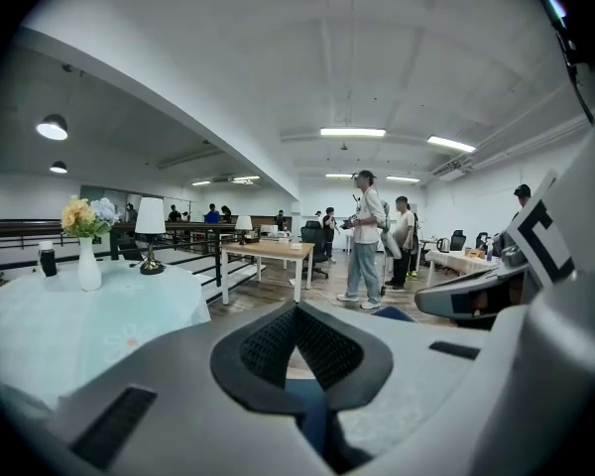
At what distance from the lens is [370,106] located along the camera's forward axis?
232.8cm

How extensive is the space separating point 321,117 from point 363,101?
101.5cm

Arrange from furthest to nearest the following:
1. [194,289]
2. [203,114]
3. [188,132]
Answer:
[188,132], [203,114], [194,289]

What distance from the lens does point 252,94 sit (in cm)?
207.6

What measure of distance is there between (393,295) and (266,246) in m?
2.152

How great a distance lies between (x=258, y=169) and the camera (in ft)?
9.299

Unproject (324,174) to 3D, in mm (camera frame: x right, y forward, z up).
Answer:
(1114, 5728, 2597)

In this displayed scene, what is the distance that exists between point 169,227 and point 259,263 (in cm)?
158.4

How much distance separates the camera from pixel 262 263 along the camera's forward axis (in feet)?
12.477

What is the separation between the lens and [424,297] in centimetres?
12.4

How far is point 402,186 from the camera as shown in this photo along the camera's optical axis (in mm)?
5544

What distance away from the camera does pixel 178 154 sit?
3836 mm

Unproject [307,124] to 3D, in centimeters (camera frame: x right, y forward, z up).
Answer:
(26.7, 315.7, 282.2)

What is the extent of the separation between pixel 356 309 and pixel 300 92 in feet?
12.452

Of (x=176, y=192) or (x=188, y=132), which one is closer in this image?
(x=188, y=132)

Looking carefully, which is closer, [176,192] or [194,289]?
[194,289]

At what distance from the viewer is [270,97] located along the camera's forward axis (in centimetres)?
228.7

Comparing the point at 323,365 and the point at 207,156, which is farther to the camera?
the point at 207,156

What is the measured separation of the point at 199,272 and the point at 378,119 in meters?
4.575

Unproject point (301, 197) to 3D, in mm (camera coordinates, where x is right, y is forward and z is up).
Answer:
(193, 6286, 1729)

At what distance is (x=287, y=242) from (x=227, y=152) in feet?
5.644

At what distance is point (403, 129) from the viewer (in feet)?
9.192

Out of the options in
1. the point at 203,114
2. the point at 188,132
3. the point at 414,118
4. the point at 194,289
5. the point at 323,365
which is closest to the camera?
the point at 323,365
